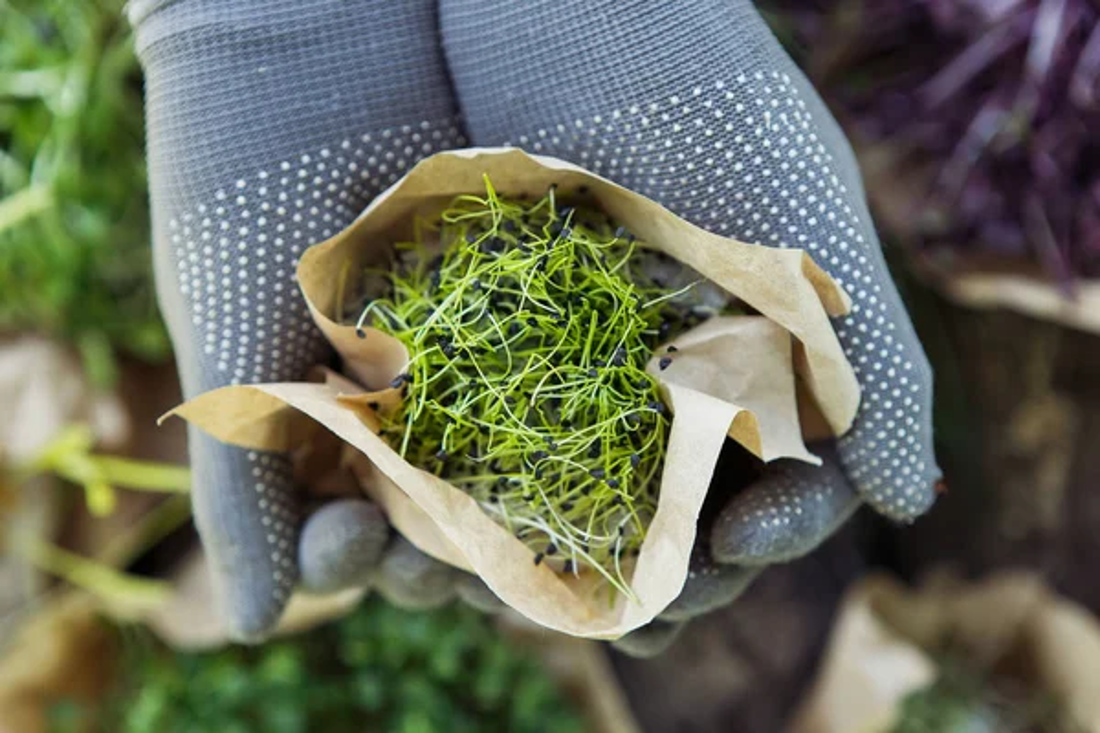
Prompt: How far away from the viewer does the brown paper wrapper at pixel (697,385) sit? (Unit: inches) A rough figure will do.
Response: The depth is 13 inches.

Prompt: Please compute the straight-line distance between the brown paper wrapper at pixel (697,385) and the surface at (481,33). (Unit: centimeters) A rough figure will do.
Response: About 10 centimeters.

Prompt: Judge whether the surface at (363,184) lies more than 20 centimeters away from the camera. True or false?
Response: true

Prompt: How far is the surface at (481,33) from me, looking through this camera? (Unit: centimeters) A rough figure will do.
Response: Close to 35 centimeters.

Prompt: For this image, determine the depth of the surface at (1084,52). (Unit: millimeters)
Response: About 416 millimeters.

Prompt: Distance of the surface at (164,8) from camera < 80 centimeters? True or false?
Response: true

